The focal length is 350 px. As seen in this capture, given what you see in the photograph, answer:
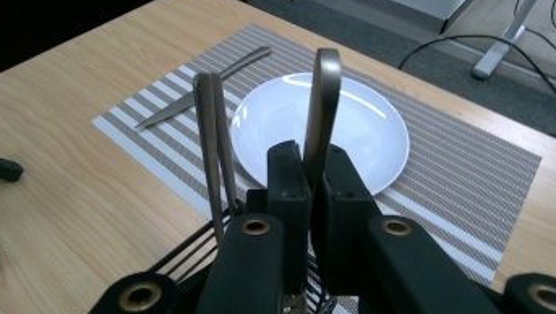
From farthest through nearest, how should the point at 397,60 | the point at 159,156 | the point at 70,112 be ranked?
the point at 397,60 → the point at 70,112 → the point at 159,156

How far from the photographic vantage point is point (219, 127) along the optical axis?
0.646 ft

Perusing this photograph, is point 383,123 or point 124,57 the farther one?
point 124,57

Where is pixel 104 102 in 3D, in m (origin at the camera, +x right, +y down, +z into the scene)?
(-0.226, -0.071, 0.453)

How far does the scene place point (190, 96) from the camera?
0.455 metres

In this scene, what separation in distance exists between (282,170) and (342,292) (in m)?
0.032

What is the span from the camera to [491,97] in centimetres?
141.5

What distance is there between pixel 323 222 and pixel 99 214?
0.329 metres

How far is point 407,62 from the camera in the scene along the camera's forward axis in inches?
61.40

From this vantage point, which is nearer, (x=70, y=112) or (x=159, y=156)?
(x=159, y=156)

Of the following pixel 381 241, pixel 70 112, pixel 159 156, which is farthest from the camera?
pixel 70 112

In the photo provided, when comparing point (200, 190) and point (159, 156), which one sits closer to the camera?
point (200, 190)

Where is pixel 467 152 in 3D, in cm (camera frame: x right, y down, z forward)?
(21.9, -0.5, 40.9)

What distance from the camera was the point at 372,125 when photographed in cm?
42.6

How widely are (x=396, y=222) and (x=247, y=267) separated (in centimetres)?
3.3

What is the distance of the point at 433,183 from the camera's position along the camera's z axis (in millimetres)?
381

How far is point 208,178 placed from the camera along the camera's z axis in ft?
0.647

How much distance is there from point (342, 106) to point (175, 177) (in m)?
0.222

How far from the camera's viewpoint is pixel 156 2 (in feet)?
2.041

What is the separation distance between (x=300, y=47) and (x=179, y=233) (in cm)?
34.1

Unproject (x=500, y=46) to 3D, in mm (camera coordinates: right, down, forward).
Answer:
(995, -498, 1572)

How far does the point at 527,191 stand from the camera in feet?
1.235

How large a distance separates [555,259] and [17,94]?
2.118 feet
